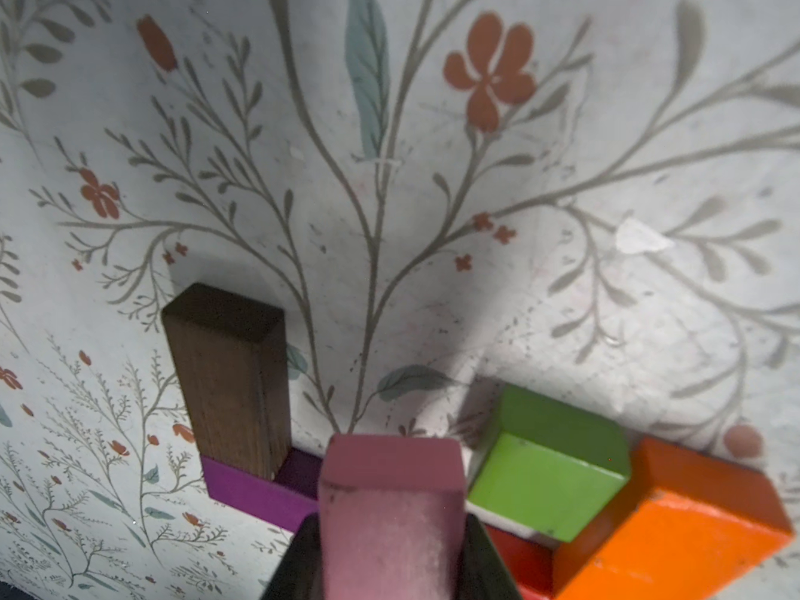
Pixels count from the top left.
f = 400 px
How far are the tips of the gripper jaws from the pink bar at (391, 538)?
Answer:
20 mm
